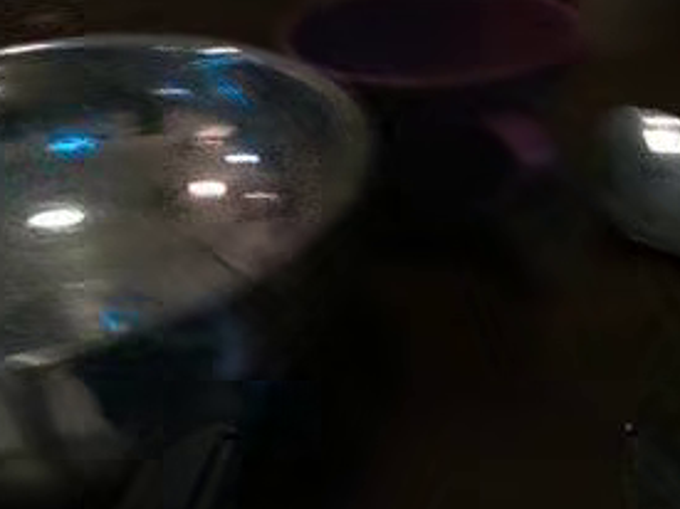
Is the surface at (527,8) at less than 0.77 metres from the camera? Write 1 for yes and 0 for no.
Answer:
1
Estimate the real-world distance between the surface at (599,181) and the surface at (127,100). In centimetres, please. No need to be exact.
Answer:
Somewhere around 16 centimetres.
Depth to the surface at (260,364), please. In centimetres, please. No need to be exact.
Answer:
It's roughly 21 centimetres from the lens.
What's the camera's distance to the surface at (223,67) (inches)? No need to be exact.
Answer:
Somewhere near 12 inches.
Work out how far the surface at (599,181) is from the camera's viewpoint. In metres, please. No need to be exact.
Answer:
Looks like 0.36 metres.
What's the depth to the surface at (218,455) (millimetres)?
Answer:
100 millimetres, roughly.
